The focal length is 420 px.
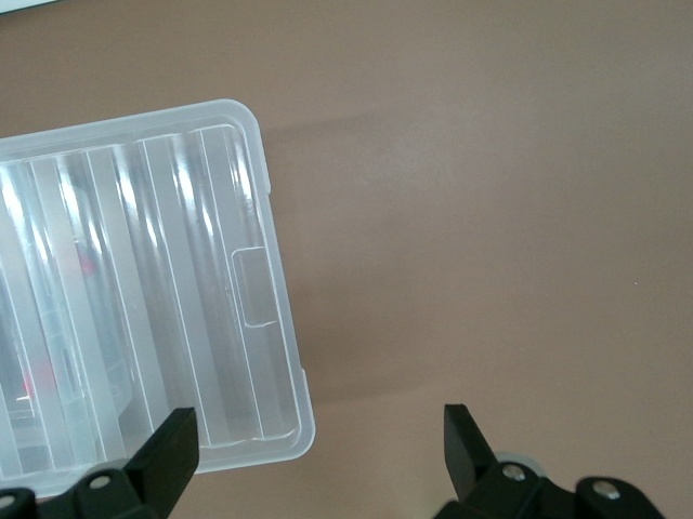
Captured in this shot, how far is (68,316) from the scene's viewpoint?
500mm

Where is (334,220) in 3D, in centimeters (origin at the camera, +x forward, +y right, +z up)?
(61.8, -2.2, 6.1)

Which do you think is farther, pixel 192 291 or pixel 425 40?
pixel 425 40

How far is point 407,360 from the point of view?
25.24 inches

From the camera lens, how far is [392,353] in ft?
2.10

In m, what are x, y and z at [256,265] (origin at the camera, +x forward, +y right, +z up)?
(0.459, -0.102, -0.005)

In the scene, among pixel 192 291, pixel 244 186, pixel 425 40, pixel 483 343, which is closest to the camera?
pixel 244 186

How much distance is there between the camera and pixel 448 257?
62.4 cm

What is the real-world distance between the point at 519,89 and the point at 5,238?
2.269 ft

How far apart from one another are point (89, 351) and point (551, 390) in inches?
25.75

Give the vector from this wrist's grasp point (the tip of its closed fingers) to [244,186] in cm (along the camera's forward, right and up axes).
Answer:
(28.7, -10.2, 14.0)

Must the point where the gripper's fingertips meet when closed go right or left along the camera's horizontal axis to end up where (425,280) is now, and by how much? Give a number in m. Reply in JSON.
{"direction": "right", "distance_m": 0.124}

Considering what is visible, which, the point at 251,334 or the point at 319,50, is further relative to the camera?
the point at 319,50

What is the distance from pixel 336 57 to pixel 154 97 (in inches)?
10.55

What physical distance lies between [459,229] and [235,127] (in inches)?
13.77

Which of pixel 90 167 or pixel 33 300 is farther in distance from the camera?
pixel 33 300

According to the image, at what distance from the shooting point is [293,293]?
2.065 feet

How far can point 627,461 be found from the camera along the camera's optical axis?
66.1cm

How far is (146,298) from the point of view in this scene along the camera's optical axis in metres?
0.49

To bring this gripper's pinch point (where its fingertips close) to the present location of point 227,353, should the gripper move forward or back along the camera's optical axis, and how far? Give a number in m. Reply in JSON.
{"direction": "forward", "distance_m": 0.320}

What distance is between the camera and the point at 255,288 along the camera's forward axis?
1.520 feet

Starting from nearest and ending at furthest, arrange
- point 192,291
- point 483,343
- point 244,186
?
1. point 244,186
2. point 192,291
3. point 483,343

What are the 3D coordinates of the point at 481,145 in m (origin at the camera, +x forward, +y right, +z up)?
(0.607, 0.192, 0.169)

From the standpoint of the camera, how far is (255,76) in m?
0.60

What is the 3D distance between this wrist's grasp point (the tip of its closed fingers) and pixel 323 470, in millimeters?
568

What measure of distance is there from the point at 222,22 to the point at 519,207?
0.50 metres

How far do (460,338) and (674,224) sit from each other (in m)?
0.36
